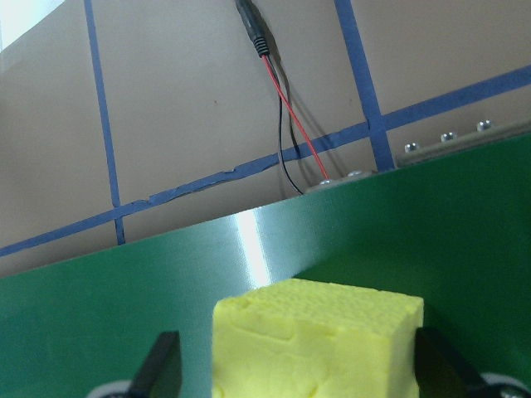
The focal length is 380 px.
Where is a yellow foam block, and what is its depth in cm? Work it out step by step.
Position in the image: (295, 337)
Opposite edges: (213, 338), (413, 338)
Size in pixels = 413 - 213 = 200 px
True size ≈ 7.0 cm
Depth = focal length × true size / size in pixels = 380 × 7.0 / 200 = 13.3 cm
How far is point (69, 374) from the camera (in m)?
0.276
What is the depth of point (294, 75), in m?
0.263
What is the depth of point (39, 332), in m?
0.295
